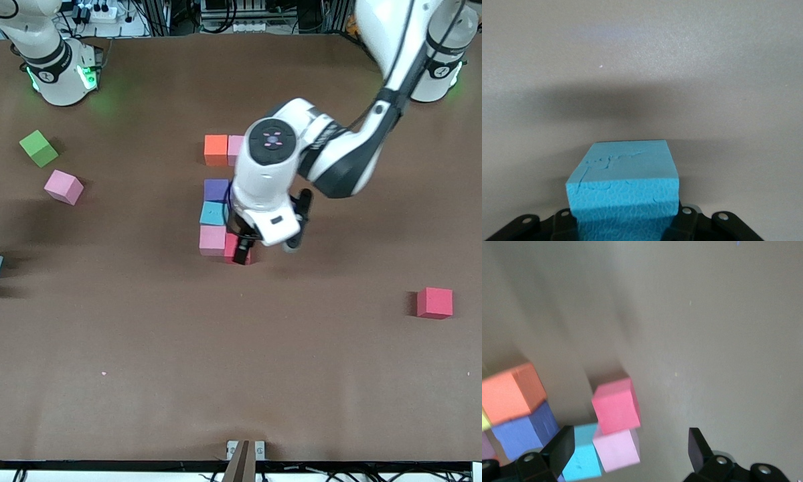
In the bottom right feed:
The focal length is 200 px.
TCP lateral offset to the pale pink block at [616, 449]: left by 31mm
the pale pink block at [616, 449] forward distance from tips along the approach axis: 117mm
